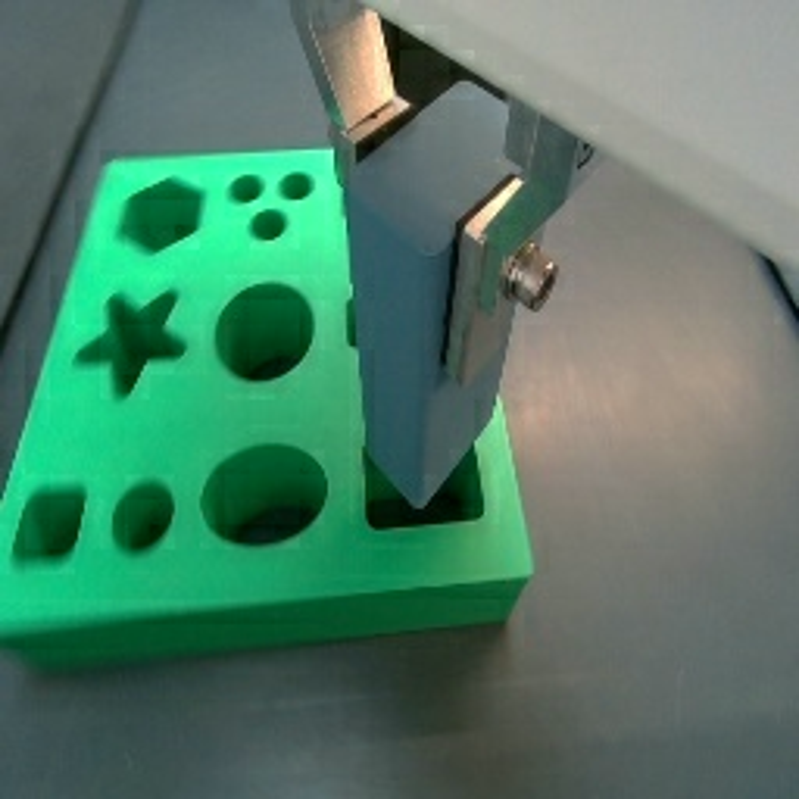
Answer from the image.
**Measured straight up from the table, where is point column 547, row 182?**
182 millimeters.

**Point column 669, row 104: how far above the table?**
210 millimeters.

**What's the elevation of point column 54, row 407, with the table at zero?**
49 millimeters.

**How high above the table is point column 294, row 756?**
0 millimeters.

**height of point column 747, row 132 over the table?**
211 millimeters.

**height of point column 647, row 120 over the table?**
207 millimeters.

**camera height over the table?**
244 millimeters.

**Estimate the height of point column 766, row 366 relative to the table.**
0 millimeters.

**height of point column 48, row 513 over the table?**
39 millimeters.

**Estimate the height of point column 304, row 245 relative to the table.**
49 millimeters.

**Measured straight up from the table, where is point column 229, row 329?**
37 millimeters.

